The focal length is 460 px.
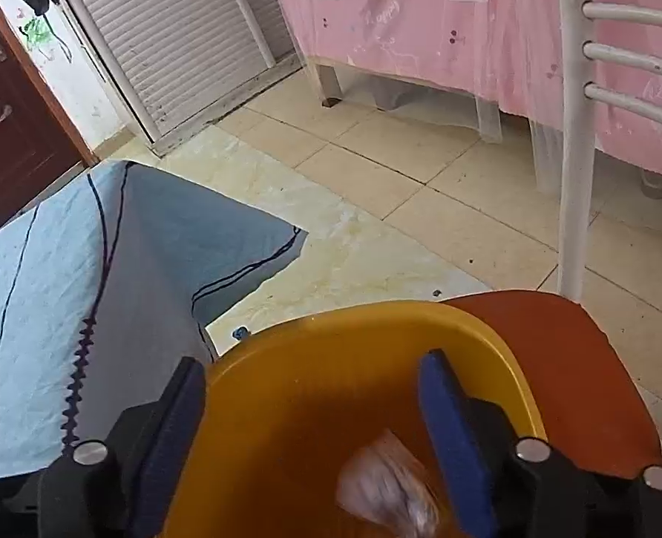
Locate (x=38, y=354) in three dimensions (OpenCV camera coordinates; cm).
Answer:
(-14.4, 4.4, 18.9)

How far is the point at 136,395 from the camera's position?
0.659ft

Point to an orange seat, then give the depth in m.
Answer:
(566, 340), 0.450 m

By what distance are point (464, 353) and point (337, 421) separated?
0.448ft

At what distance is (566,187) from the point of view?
1.331 ft

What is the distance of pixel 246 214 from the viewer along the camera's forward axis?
43.1 cm

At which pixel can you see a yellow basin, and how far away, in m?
[306,340], 0.299 m

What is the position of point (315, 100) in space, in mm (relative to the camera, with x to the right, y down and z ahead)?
(-68, -766, 1979)

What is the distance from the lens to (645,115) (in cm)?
27.3

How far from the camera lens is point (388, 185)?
1409 millimetres

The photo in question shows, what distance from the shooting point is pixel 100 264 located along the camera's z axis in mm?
231

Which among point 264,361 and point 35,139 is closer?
point 264,361

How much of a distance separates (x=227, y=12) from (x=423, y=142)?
4.129ft

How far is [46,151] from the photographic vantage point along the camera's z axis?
2265 millimetres

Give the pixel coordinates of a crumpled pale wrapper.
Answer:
[384, 484]

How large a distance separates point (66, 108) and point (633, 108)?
8.990 ft

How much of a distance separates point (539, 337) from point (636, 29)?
2.384 feet

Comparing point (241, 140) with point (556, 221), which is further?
point (241, 140)

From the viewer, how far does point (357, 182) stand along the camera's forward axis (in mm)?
1466

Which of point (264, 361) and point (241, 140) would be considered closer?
point (264, 361)
